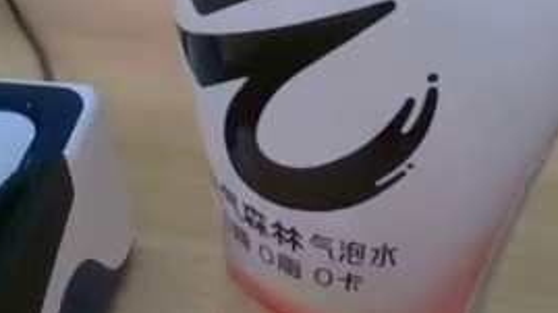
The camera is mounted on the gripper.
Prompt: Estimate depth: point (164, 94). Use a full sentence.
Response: Point (164, 94) lies at roughly 13 in from the camera.

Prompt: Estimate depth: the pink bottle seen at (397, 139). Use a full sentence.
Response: The pink bottle seen at (397, 139) lies at roughly 3 in from the camera.

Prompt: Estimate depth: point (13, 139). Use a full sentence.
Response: Point (13, 139) lies at roughly 8 in from the camera.

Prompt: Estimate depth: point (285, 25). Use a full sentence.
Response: Point (285, 25) lies at roughly 3 in from the camera.

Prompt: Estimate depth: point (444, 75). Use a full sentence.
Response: Point (444, 75) lies at roughly 3 in from the camera.

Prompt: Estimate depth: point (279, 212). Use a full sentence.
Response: Point (279, 212) lies at roughly 4 in from the camera.

